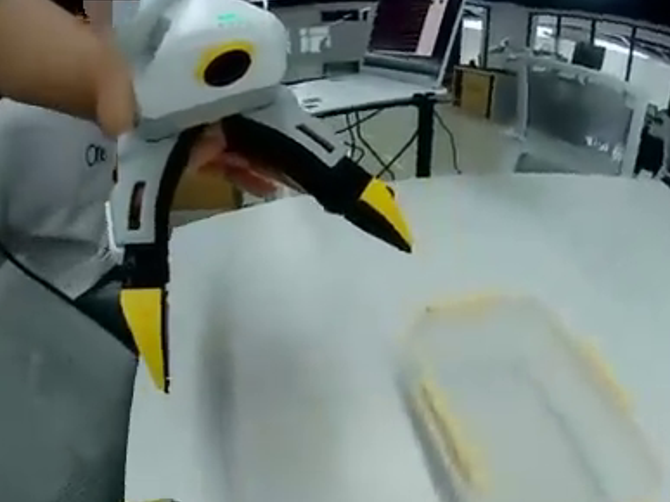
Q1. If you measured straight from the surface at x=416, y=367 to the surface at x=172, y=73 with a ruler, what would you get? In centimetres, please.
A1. 26.6 centimetres

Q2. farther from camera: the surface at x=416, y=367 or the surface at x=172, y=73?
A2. The surface at x=416, y=367

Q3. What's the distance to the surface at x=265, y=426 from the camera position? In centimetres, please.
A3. 24.6 centimetres

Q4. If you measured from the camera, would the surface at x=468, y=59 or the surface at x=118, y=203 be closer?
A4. The surface at x=118, y=203

